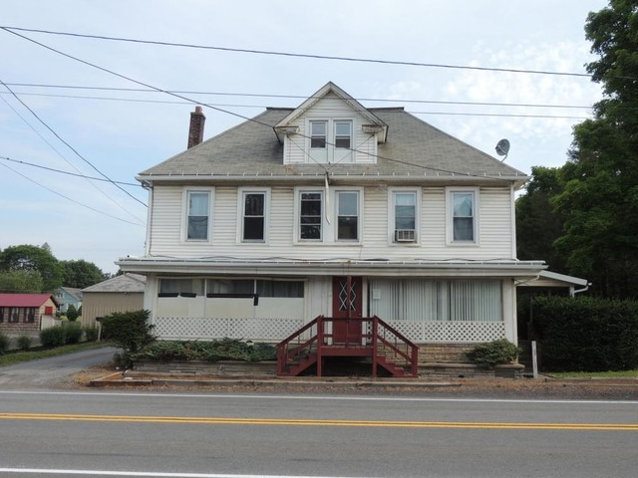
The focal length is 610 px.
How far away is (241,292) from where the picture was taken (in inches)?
724

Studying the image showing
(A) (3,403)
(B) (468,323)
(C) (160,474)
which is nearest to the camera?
(C) (160,474)

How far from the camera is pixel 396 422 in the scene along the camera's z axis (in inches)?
371

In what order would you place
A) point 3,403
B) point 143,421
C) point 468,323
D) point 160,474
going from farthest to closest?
1. point 468,323
2. point 3,403
3. point 143,421
4. point 160,474

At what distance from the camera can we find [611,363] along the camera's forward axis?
18.1 meters

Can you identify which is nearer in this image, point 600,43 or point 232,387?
point 232,387

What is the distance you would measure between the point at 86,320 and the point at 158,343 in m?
27.3

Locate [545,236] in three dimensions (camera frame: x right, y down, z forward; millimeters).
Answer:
(14628, -162, 39344)

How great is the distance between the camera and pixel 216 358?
17.1 metres

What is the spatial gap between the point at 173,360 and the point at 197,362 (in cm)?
70

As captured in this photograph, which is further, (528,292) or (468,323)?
(528,292)

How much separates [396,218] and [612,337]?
23.9 feet

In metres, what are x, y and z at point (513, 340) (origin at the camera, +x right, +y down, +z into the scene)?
(5.60, 2.91, 17.53)

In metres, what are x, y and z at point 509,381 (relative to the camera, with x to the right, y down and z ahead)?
(4.93, 3.69, 15.76)

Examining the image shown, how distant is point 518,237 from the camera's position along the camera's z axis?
41.8 m

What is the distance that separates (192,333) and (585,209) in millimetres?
17022

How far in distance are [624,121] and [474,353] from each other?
477 inches

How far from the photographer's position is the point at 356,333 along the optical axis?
1791cm

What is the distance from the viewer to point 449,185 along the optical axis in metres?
18.7

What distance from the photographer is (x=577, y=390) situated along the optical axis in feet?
45.5

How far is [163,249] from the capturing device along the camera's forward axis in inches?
746

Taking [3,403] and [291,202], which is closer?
[3,403]

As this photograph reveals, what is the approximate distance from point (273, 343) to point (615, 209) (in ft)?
49.1
